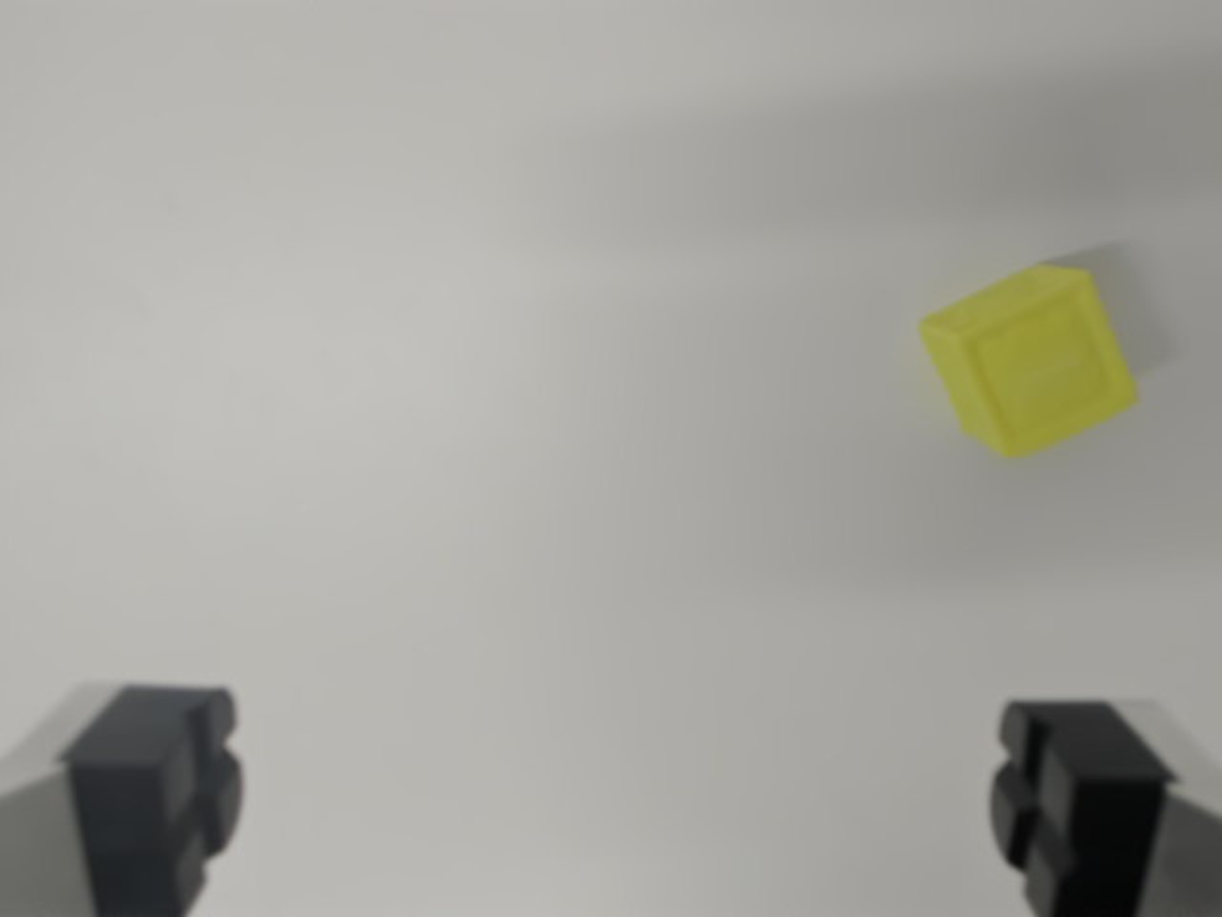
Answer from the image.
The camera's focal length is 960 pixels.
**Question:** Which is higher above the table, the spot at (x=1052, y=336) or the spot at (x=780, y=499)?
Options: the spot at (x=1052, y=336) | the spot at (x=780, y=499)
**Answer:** the spot at (x=1052, y=336)

